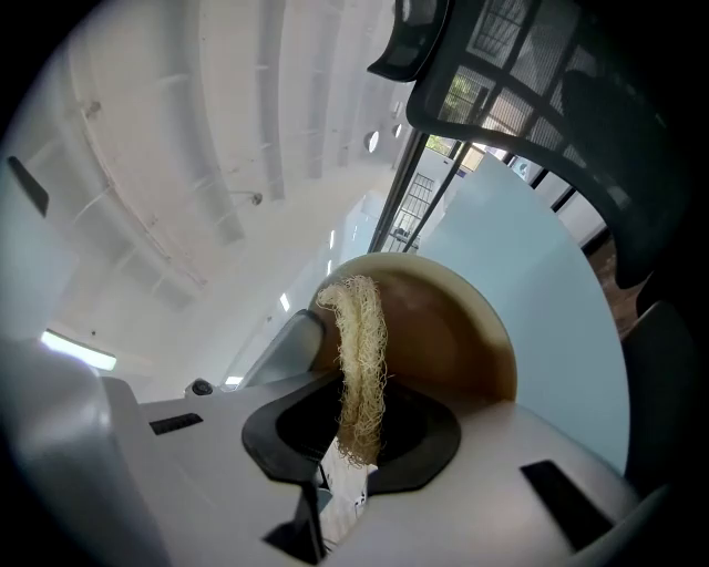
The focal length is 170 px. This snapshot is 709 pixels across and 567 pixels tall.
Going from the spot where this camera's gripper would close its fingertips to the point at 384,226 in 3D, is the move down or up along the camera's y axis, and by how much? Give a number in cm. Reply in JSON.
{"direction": "up", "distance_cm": 39.2}

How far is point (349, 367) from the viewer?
0.290 ft

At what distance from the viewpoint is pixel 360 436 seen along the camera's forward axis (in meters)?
0.08

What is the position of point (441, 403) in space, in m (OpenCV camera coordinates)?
(0.040, 0.056, 0.063)

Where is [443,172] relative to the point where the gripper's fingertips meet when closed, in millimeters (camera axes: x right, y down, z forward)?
(3314, -4213, 5043)

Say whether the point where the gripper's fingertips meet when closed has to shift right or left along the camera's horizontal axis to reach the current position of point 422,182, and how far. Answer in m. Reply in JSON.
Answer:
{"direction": "right", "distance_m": 2.548}

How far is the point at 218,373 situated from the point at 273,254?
215.5 cm

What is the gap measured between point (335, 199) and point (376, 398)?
4.51m

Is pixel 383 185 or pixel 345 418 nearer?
pixel 345 418

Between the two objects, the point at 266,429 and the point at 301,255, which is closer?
the point at 266,429

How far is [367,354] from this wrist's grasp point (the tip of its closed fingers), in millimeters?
26

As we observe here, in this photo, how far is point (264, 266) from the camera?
107.75 inches

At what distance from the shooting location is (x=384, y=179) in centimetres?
530.1

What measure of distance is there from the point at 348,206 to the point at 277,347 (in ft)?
14.56

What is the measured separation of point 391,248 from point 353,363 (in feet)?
14.92

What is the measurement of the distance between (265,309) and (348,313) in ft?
9.02

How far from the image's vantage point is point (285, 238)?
3101mm

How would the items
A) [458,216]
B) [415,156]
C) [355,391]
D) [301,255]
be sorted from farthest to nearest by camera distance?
[301,255] > [415,156] > [458,216] > [355,391]

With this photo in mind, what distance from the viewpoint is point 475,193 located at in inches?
14.75

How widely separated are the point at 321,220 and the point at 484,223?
3.65 metres

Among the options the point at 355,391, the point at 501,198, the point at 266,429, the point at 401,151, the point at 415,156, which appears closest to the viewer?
the point at 266,429

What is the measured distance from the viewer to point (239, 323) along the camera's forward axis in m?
2.21

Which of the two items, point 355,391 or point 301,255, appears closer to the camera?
point 355,391

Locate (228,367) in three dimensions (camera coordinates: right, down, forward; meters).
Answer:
(-1.788, 1.186, 1.907)

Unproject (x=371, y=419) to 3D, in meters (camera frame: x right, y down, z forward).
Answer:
(0.010, 0.078, 0.081)

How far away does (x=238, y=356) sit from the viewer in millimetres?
2065

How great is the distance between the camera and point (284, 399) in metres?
0.07
